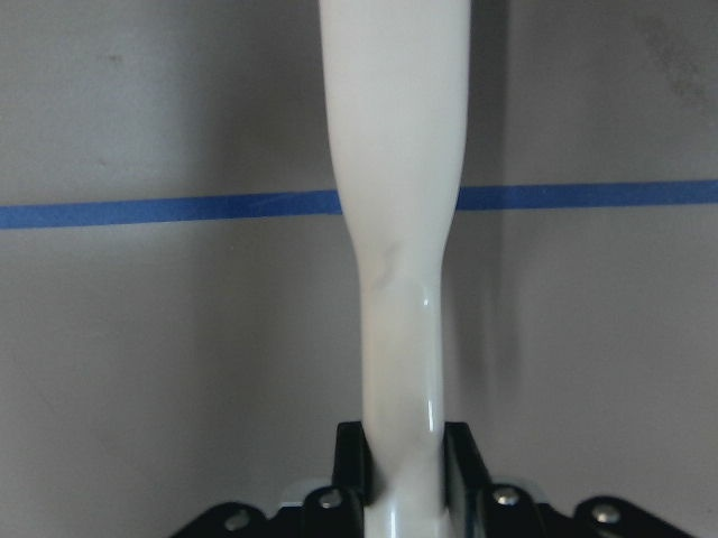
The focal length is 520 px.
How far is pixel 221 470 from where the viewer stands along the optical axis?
265 millimetres

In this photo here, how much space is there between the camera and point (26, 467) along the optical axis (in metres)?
0.267

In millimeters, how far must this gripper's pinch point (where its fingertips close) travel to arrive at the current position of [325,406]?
96

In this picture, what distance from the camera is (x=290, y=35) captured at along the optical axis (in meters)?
0.192

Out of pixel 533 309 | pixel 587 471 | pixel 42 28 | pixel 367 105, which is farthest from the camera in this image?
pixel 587 471

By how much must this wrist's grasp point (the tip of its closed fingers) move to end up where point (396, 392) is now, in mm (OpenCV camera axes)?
(-3, -24, -16)

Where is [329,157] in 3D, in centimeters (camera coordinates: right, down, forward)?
(-1.3, -4.6, 20.9)

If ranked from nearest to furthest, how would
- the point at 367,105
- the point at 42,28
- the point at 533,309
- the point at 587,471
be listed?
the point at 367,105, the point at 42,28, the point at 533,309, the point at 587,471

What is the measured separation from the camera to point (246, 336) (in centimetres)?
23.8

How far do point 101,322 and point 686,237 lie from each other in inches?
10.17

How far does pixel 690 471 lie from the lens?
0.861 ft

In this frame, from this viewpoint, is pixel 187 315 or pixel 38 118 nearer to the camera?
pixel 38 118

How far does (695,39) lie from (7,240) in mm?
286

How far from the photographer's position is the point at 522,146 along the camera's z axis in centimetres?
20.6

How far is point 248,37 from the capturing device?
19.3 centimetres

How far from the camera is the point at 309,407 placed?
252mm

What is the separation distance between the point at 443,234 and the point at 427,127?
31 mm

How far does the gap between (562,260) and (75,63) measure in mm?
210

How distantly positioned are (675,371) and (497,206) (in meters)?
0.120

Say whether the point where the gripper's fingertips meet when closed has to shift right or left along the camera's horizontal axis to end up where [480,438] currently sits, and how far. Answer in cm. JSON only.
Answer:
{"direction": "right", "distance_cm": 4.6}

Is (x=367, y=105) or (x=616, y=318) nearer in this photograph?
(x=367, y=105)

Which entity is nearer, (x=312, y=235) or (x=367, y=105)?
(x=367, y=105)

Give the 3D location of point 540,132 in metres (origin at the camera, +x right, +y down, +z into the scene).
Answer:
(0.070, -0.054, 0.204)

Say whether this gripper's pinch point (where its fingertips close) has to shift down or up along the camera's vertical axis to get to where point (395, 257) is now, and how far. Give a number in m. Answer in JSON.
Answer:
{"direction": "up", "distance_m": 0.061}

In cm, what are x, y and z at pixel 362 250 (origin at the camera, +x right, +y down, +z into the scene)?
(0.0, -0.6, 14.9)

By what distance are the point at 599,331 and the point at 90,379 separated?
0.238m

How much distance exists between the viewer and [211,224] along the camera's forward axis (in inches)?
8.63
